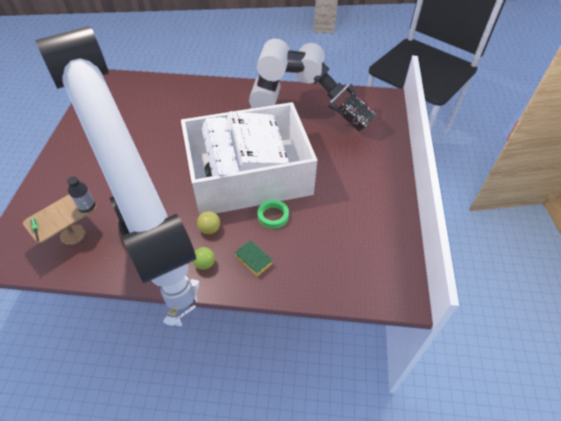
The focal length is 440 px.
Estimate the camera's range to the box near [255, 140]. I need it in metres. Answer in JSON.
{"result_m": 1.45}
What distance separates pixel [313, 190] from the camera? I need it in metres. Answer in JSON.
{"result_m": 1.52}
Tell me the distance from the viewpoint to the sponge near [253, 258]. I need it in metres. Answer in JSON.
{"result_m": 1.34}
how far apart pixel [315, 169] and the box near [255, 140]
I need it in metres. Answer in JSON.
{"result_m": 0.22}
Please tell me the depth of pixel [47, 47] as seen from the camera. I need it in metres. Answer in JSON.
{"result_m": 0.88}
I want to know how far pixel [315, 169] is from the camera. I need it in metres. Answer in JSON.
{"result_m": 1.43}
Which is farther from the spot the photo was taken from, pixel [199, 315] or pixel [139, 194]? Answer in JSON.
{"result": "pixel [199, 315]"}
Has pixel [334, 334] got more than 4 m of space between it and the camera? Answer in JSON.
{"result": false}
